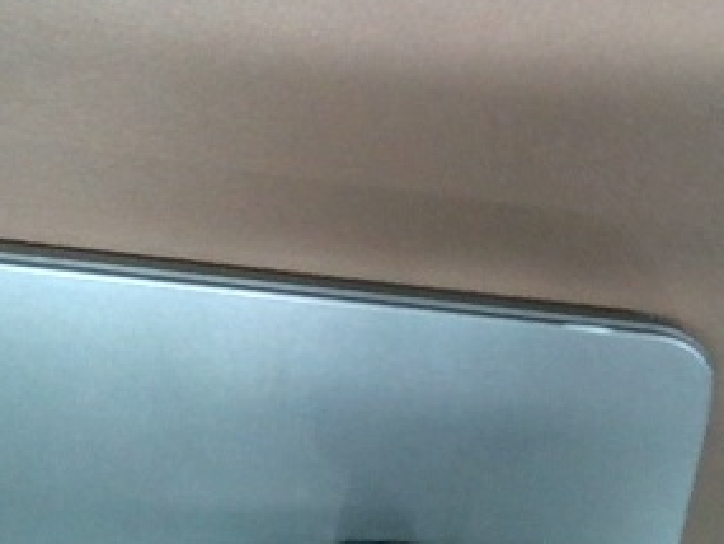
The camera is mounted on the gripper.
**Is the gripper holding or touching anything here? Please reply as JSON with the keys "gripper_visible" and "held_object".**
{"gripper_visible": false, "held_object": null}

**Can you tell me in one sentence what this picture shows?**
A blurry close-up shows a flat, smooth, silvery-blue object with a rounded corner, possibly a closed laptop or tablet, against a plain brownish surface.

**I want to know how far the surface at 651,171 is from the lid at 135,425.**
89 mm

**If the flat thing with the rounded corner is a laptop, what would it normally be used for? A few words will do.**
Computing, such as typing and browsing

